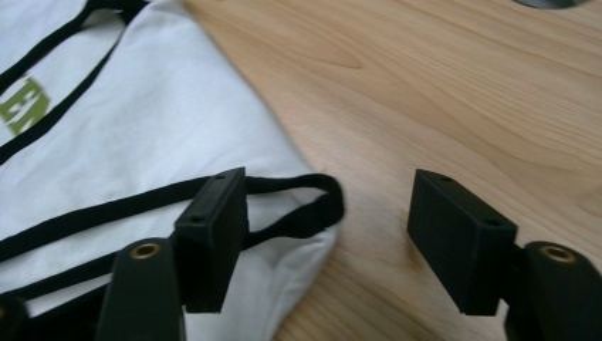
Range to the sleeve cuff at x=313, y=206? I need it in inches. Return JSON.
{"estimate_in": 4.5}

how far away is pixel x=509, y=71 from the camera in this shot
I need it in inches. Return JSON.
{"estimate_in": 5.4}

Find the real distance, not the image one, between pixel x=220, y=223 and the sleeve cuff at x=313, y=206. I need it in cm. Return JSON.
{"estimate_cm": 5.0}

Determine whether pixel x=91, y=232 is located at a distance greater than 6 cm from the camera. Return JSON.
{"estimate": true}

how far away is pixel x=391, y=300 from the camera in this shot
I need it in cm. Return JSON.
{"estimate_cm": 10.1}

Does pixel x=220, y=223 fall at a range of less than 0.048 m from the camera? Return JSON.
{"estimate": false}

